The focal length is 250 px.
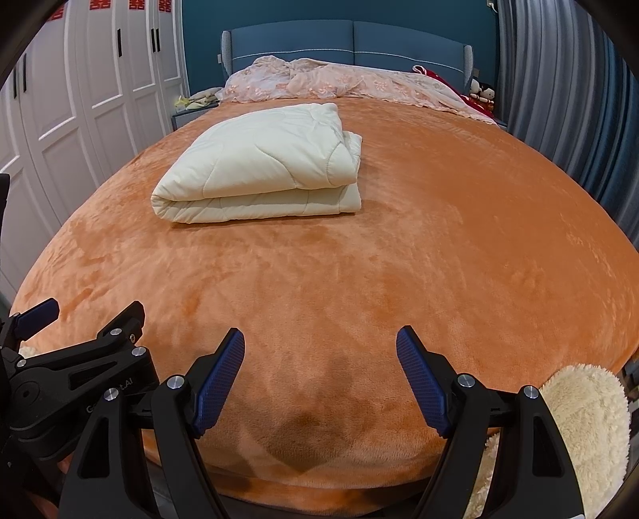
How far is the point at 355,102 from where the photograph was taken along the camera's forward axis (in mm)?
1007

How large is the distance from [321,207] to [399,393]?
19.8cm

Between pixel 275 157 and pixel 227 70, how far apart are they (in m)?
1.90

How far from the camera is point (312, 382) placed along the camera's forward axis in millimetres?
144

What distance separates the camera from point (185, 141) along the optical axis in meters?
0.61

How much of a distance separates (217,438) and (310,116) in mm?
337

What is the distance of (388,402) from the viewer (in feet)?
0.44

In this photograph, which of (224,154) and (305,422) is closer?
(305,422)

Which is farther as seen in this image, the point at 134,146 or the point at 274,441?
the point at 134,146

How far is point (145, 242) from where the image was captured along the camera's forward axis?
26.4 cm

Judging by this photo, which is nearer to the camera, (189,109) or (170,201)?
(170,201)

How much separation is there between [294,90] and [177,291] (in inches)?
54.82

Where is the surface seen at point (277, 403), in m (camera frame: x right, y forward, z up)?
(-0.026, 0.134, -0.082)

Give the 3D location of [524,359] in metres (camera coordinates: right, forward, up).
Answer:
(0.160, 0.136, -0.071)

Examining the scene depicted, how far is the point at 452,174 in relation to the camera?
39.7 cm

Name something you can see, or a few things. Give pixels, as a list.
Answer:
- fluffy cream fabric (583,419)

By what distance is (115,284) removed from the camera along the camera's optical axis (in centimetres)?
21.3

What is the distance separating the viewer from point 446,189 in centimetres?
34.6
